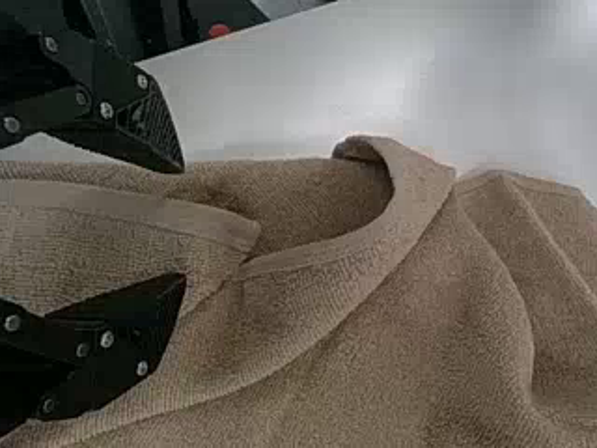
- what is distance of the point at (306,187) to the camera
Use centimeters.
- 22.8cm.
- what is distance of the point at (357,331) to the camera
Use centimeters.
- 23.0cm.
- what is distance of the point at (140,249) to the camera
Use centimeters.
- 21.2cm.
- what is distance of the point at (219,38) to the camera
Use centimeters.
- 27.3cm.
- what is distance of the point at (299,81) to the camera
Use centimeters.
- 27.4cm.
